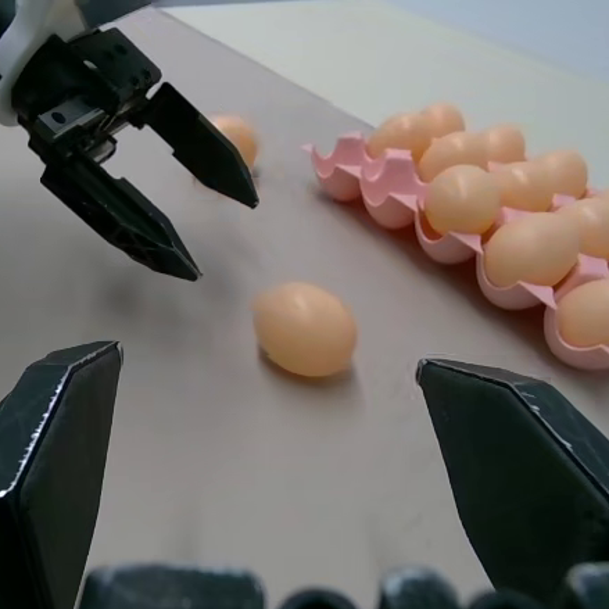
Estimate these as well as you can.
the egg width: 4.6cm
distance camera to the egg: 23.9cm
